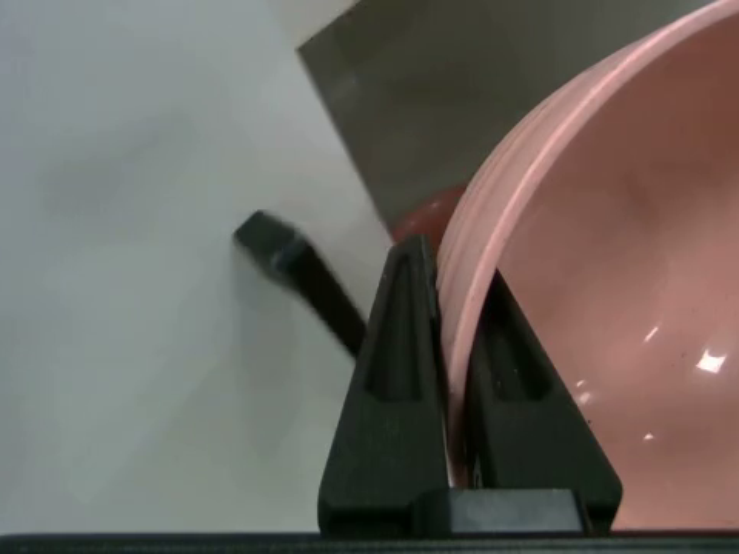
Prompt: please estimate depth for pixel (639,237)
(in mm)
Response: Approx. 154 millimeters.

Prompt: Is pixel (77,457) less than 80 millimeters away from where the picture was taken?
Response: No.

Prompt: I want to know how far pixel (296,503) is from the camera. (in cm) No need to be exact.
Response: Approx. 18 centimeters.

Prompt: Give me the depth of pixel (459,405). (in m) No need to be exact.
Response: Approx. 0.08 meters.

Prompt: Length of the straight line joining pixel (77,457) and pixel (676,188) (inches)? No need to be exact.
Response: Approx. 8 inches.

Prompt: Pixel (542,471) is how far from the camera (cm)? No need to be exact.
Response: Approx. 6 centimeters.

